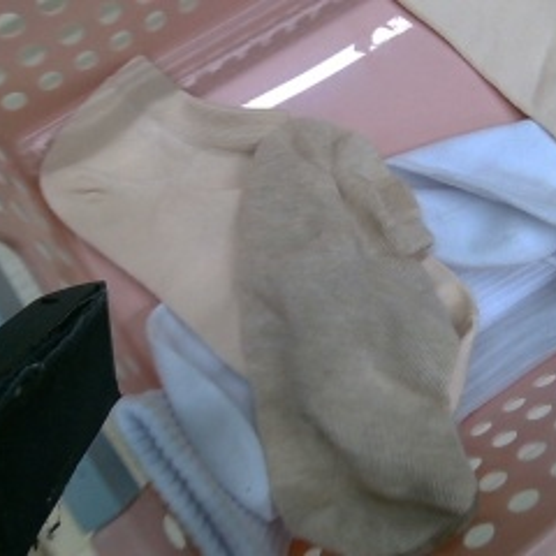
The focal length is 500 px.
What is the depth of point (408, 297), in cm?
16.0
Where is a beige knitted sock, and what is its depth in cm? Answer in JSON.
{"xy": [350, 339], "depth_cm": 15.7}
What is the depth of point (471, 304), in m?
0.176
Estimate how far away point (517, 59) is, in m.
0.219
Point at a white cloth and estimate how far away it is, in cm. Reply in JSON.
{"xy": [228, 531], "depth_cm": 12.4}
